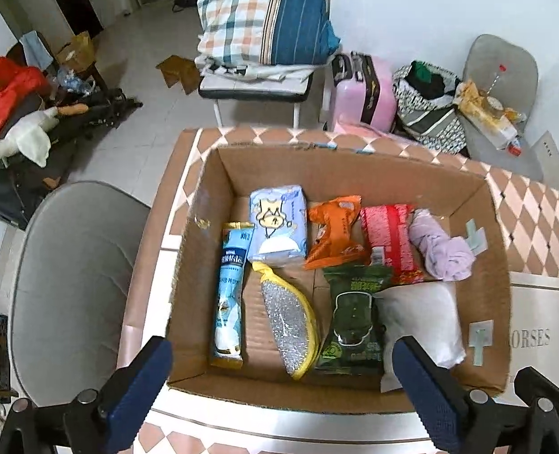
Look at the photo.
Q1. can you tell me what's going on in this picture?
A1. an open cardboard box holding colorful packets, a rolled-up cloth and a white bundle sits on a checkered table, with chairs and luggage around it and dark gripper tips at the bottom edge.

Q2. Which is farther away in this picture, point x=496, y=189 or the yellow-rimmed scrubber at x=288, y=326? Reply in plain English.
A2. Looks like point x=496, y=189.

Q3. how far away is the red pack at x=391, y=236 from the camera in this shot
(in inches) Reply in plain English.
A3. The depth is 11.7 inches.

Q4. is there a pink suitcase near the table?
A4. yes, behind it

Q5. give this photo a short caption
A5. assorted packets in a cardboard box

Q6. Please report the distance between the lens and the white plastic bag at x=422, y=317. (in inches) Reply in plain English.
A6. Estimated at 9.1 inches.

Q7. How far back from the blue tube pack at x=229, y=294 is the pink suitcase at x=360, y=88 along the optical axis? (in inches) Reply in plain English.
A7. About 20.2 inches.

